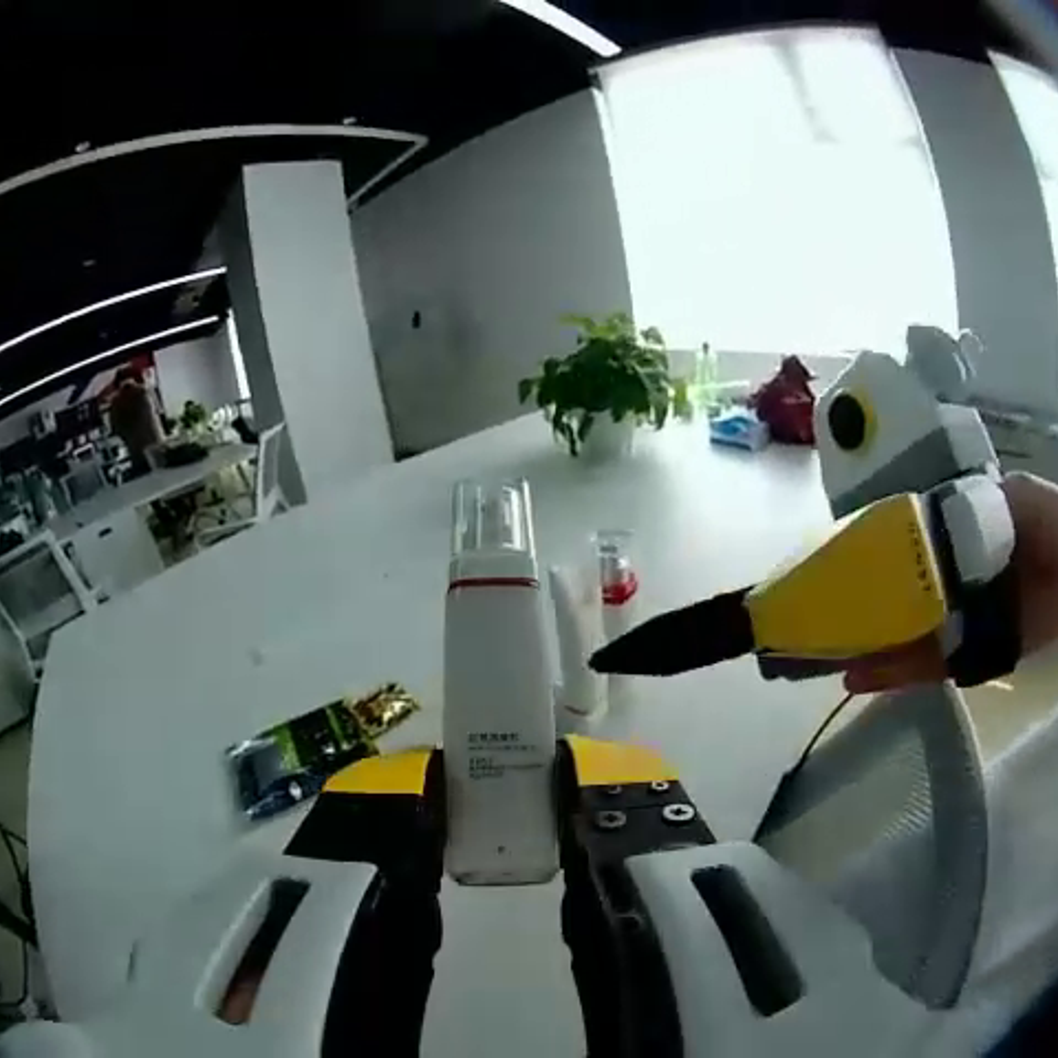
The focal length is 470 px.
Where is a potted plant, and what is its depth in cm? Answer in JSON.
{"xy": [613, 384], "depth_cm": 96.4}
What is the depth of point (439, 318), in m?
3.226
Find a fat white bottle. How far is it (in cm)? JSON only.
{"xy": [501, 838], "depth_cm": 9.0}
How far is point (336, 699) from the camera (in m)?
0.480
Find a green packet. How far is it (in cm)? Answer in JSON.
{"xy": [281, 765], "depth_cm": 39.0}
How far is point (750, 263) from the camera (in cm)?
178.5
